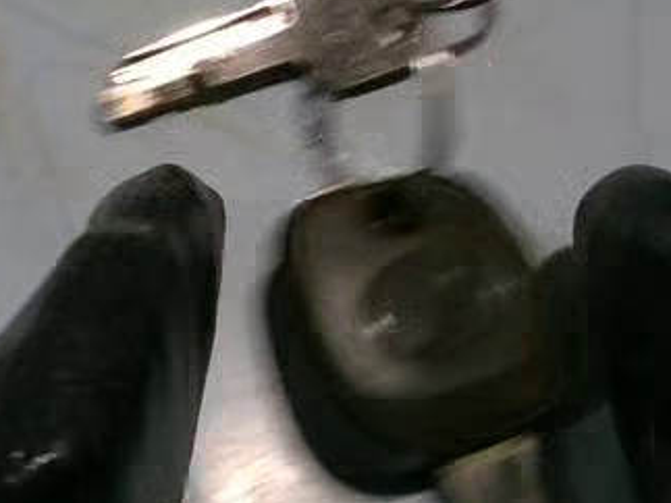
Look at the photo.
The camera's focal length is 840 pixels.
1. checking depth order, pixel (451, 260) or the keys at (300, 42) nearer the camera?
pixel (451, 260)
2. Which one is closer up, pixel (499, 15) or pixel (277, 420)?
pixel (277, 420)
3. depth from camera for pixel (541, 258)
0.115m
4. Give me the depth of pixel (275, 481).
0.100m
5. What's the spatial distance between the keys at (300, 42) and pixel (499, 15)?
0.034m
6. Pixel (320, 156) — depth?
0.117m
